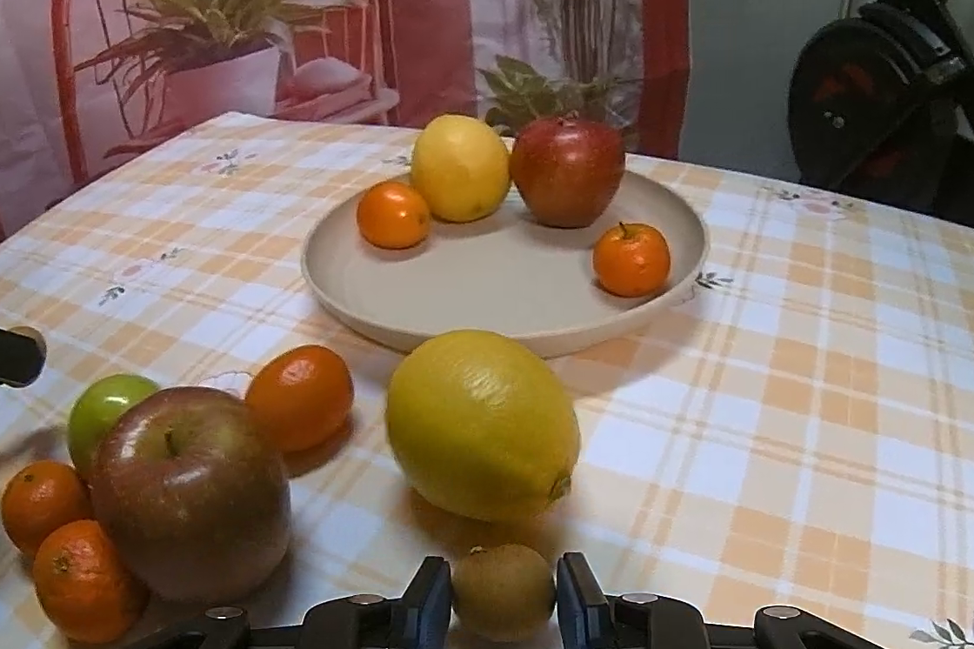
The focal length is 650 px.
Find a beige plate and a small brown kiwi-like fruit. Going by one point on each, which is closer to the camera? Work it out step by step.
Beige plate: pixel (499, 284), depth ≈ 30.3 cm
Small brown kiwi-like fruit: pixel (503, 591), depth ≈ 13.6 cm
Comparison: 13.6 < 30.3
Answer: small brown kiwi-like fruit
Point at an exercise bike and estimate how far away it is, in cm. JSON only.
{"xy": [969, 97], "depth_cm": 81.0}
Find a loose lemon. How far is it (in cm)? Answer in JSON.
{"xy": [483, 424], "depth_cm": 14.9}
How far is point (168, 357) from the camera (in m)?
0.284
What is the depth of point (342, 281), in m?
0.308
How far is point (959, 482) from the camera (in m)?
0.199
